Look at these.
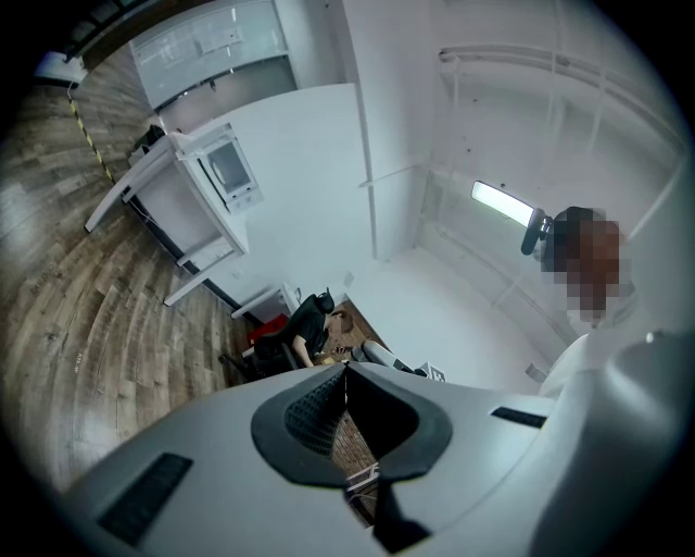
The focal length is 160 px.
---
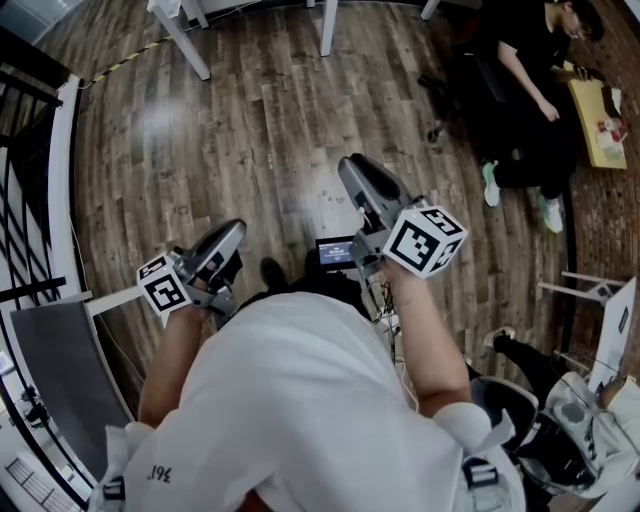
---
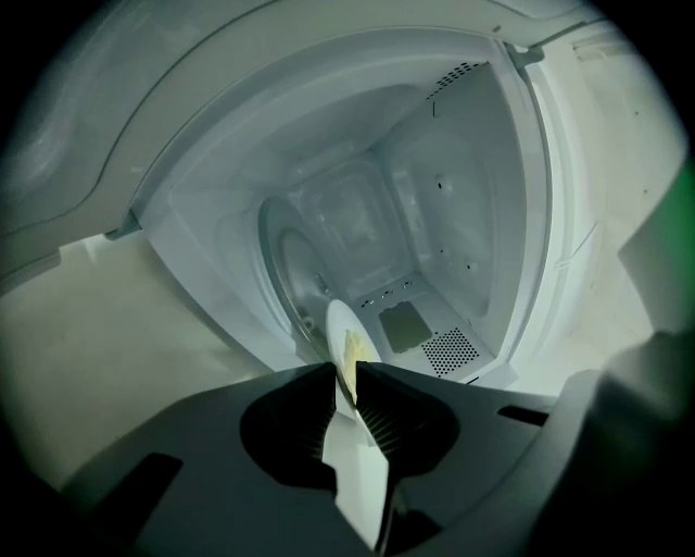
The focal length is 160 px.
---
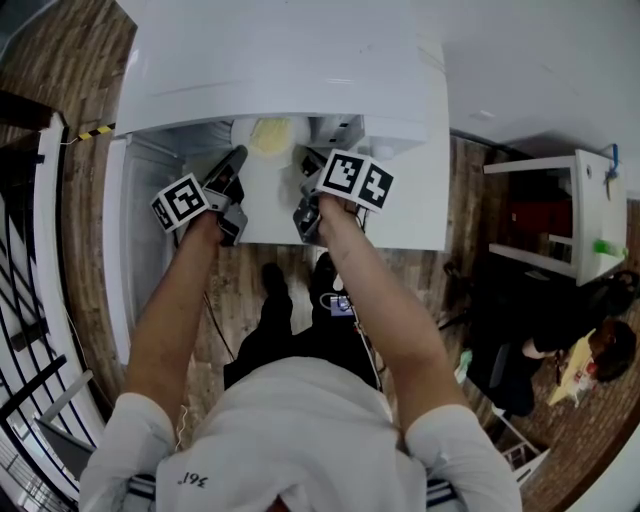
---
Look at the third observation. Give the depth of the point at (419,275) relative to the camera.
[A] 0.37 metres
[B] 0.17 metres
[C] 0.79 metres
A
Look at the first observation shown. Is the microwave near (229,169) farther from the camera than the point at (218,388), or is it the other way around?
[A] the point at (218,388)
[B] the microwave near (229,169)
A
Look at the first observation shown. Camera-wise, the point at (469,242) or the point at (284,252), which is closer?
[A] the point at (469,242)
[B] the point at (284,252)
B
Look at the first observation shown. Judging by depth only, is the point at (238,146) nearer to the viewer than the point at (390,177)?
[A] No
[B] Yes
B
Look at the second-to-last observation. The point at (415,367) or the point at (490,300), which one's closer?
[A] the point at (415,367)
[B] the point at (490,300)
B
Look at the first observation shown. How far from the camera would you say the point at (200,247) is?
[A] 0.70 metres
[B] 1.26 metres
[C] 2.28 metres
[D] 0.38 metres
B
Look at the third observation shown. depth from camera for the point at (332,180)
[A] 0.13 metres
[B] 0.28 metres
B
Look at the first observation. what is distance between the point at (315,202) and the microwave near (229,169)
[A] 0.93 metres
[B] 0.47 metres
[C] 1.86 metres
A
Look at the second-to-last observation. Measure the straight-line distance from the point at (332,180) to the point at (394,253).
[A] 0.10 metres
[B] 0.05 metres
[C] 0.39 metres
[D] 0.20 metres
D
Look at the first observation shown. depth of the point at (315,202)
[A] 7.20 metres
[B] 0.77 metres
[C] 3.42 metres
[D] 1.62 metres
D
